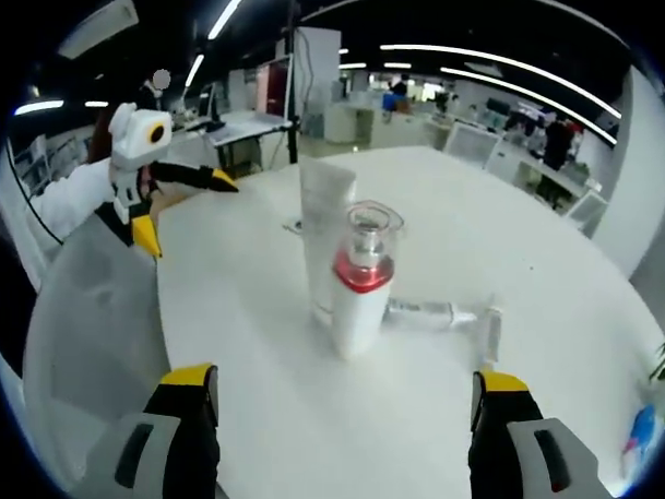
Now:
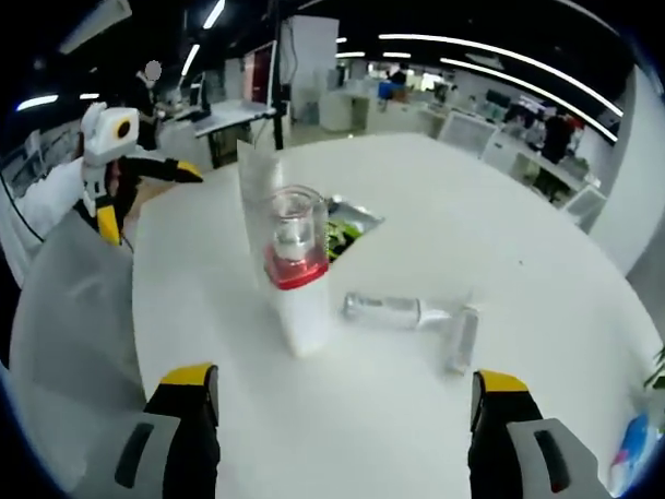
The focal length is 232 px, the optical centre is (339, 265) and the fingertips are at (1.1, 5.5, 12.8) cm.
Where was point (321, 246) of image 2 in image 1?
[388, 255]
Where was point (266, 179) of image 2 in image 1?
[340, 192]
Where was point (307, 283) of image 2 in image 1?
[377, 287]
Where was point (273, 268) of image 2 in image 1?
[347, 274]
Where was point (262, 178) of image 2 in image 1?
[333, 190]
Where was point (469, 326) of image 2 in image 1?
[494, 326]
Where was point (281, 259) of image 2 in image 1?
[355, 266]
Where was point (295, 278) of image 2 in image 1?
[367, 284]
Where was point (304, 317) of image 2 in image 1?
[362, 321]
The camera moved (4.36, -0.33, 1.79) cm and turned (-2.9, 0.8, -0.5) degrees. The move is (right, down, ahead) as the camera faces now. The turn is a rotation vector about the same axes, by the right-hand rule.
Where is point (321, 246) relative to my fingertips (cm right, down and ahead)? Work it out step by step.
In image 1: (388, 255)
Lens distortion: small
Corrected for the turn = (388, 255) rotated by (2.9, -0.8, 0.5) degrees = (385, 244)
Disparity in x = 385 - 321 = 64 px
Pixels from centre = 385 - 339 = 46 px
Depth = (focal length · move right - pixels from centre · move ahead) / disparity = (232 · 4.36 - 46 · 1.79) / 64 = (1011.52 - 82.34) / 64 = 929.18 / 64 = 14.5 cm
Right of the camera = (x - centre x) · depth / focal length = (321 - 339) · 14.5 / 232 = -1.1 cm
Down from the camera = (y - centre y) · depth / focal length = (246 - 265) · 14.5 / 232 = -1.2 cm
Offset = (right, down, depth) - fingertips = (-1.1, -1.2, 14.5) - (1.1, 5.5, 12.8) = (-2.2, -6.7, 1.7) cm
Is that point where the fingertips would close? no
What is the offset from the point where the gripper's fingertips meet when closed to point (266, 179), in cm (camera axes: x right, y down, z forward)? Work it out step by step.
In image 1: (340, 192)
Lens distortion: too large to triangulate
Depth ≈ 13.6 cm
Right of the camera ≈ -4.6 cm
Down from the camera ≈ -5.5 cm
Offset = (right, down, depth) - fingertips = (-4.6, -5.5, 13.6) - (1.1, 5.5, 12.8) = (-5.7, -11.0, 0.8) cm
Is that point where the fingertips would close? no
